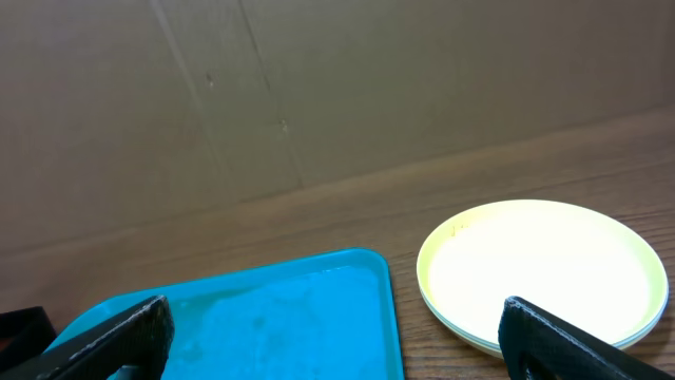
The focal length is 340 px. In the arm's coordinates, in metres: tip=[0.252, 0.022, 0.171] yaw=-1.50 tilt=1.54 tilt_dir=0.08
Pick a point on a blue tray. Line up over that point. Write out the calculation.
Blue tray: at (291, 320)
Where the gripper would land: below the image
Gap right in the image ≈ -0.099 m
Gap up in the image ≈ 0.183 m
Image right, in the arm's axes = (cos(yaw), sin(yaw)) = (cos(-1.50), sin(-1.50)) = (0.071, -0.997)
Image up, in the arm's axes = (-sin(yaw), cos(yaw)) = (0.997, 0.071)
Move = gap right × image right + gap up × image up = -0.099 × (0.071, -0.997) + 0.183 × (0.997, 0.071) = (0.175, 0.112) m
Goal = tip + move = (0.252, 0.022) + (0.175, 0.112) = (0.427, 0.134) m
Distance to move = √(0.175² + 0.112²) = 0.208 m
Lined up to begin with (within 0.02 m)? 0.208 ≥ 0.02, so no
